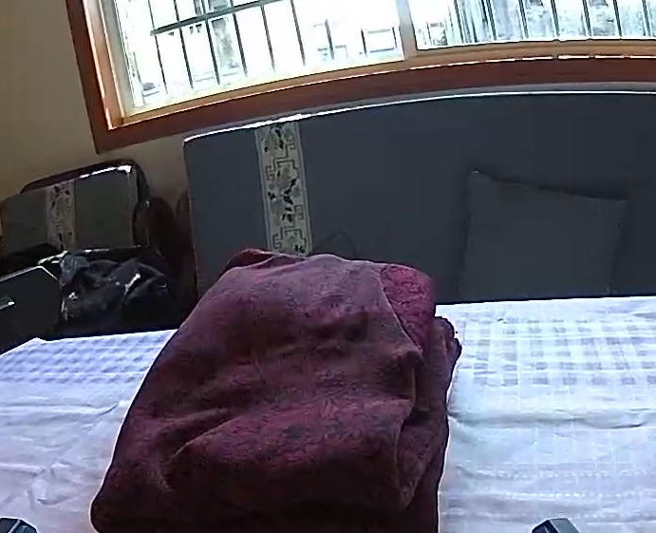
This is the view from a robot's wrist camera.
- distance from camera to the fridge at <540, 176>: no fridge visible
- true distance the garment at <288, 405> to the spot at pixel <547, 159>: 120.0cm
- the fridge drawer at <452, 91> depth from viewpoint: not in view
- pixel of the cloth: <620, 471>
